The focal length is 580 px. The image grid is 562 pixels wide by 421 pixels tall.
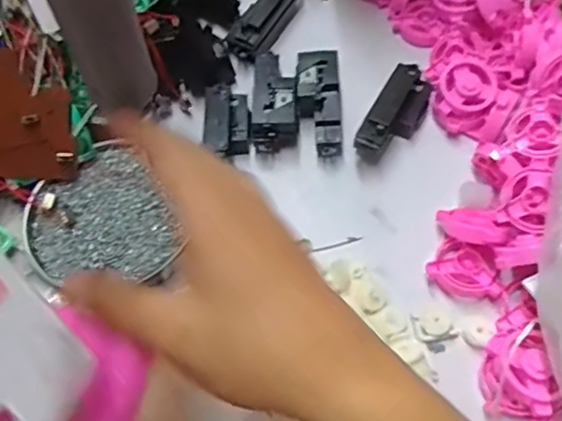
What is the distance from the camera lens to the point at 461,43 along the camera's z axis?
0.53 metres

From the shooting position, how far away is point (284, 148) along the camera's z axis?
1.685 ft

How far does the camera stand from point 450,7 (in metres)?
0.55

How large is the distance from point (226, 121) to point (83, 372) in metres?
0.32

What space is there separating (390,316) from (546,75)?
23.2 centimetres

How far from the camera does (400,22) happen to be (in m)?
0.56

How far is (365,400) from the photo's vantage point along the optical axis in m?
0.21

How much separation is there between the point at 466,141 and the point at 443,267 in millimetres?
135

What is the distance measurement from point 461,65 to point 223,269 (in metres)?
0.36

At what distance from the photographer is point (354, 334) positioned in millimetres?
206

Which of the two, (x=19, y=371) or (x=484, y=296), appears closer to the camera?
(x=19, y=371)

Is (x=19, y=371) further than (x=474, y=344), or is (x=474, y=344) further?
(x=474, y=344)

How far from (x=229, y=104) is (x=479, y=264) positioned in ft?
0.81

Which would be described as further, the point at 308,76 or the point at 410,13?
the point at 410,13

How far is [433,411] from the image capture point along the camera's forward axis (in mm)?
209

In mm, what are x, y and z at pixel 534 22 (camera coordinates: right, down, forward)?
(208, -154, 477)

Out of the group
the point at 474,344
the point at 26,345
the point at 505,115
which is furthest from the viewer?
the point at 505,115

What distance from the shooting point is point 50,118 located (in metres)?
0.48

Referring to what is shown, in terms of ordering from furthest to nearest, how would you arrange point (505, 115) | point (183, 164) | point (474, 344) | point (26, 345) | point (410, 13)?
1. point (410, 13)
2. point (505, 115)
3. point (474, 344)
4. point (183, 164)
5. point (26, 345)

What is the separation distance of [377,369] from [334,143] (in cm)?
30.5

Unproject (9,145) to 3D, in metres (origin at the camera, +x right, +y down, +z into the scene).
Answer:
(-0.219, -0.053, 0.472)

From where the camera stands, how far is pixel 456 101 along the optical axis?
19.46 inches

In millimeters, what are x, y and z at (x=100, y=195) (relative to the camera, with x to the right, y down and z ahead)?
(-151, -13, 488)
